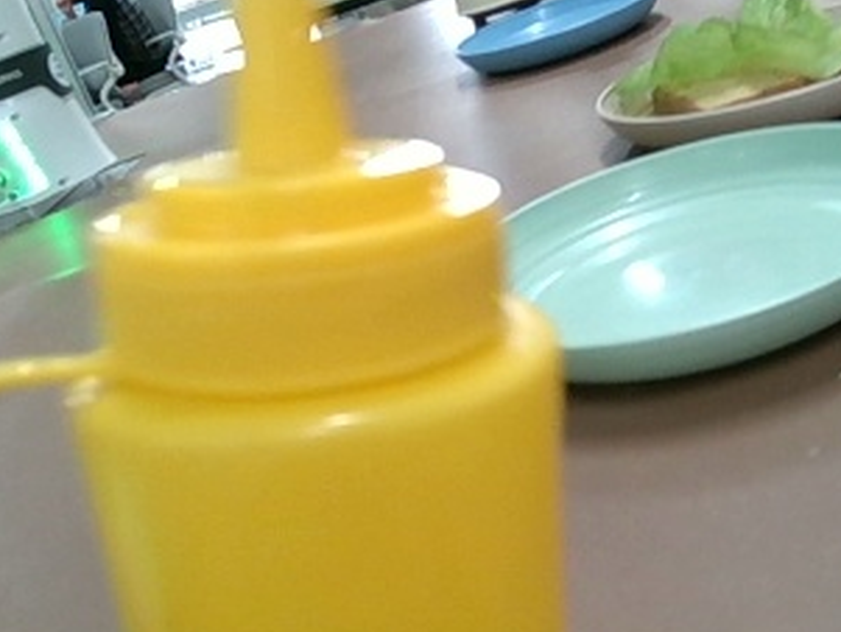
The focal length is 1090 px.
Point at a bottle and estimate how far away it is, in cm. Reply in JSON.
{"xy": [322, 406], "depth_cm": 8.5}
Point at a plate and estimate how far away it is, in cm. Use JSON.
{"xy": [694, 258], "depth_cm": 43.3}
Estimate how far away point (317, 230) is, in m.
0.08
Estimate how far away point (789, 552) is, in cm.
26.6
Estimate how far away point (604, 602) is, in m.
0.27
